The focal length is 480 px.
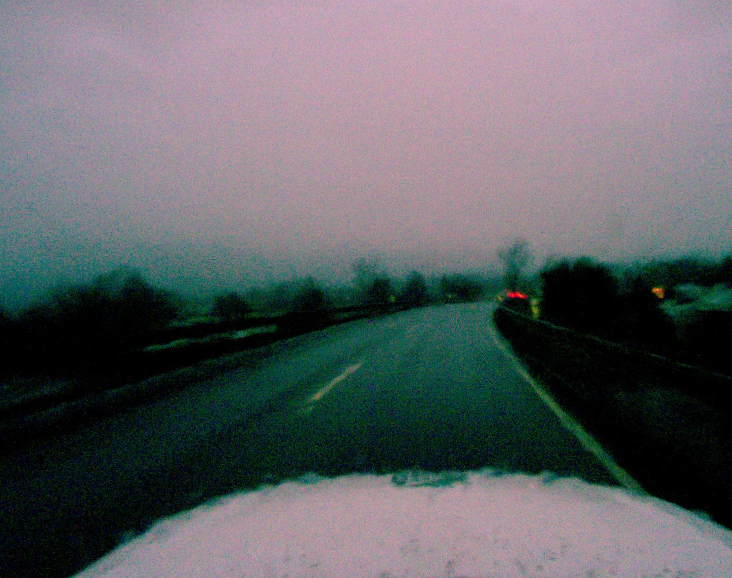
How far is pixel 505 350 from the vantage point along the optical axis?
12.2 meters

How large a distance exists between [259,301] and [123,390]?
726 cm

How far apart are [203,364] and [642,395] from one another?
8.42 meters

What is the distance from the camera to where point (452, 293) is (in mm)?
61339

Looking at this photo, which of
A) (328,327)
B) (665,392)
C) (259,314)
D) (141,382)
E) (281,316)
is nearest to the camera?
(665,392)

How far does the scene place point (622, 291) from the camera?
124 feet

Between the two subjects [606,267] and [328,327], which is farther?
[606,267]

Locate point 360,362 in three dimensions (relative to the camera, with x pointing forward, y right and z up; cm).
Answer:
(1037, -9, -155)

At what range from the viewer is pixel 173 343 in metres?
13.5

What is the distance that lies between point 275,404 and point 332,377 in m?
1.75

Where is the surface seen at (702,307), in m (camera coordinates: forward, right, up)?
(6.16, 4.67, -0.26)

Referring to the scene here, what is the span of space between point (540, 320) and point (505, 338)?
108 inches

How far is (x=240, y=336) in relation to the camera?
1648 cm

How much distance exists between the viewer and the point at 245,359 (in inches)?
592

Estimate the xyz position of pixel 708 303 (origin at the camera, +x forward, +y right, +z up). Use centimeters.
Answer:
(599, 464, -19)

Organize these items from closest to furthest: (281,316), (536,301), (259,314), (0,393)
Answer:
(0,393) < (536,301) < (259,314) < (281,316)

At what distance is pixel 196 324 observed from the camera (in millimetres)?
12063

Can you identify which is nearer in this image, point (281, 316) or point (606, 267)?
point (281, 316)

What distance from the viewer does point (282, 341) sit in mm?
15581

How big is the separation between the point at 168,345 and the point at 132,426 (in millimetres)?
7704

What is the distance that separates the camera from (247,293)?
15325 millimetres

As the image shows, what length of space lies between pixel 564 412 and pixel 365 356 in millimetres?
5329

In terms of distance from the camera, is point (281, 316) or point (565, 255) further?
point (565, 255)
